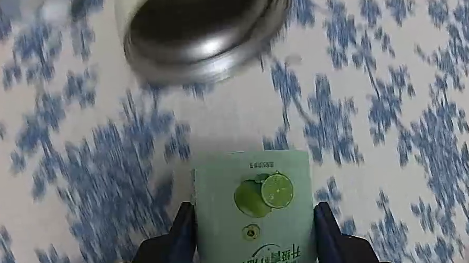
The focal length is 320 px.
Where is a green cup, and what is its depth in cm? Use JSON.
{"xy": [258, 257], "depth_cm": 10.2}
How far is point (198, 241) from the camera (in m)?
0.107
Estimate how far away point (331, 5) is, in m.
0.248
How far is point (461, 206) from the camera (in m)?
0.207
